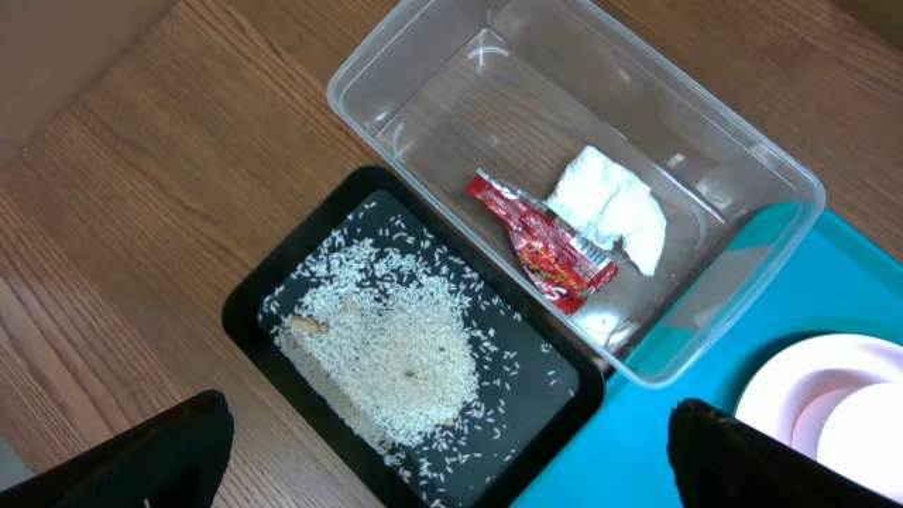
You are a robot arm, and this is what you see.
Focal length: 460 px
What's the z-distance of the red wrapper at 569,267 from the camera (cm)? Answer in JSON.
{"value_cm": 36.3}

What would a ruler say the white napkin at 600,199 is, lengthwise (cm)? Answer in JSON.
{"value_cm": 9.8}

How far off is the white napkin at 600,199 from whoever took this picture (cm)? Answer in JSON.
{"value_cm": 37.2}

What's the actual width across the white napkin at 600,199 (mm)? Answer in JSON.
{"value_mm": 62}

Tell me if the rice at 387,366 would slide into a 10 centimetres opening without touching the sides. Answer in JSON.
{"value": false}

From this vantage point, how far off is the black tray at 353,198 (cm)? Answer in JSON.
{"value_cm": 41.4}

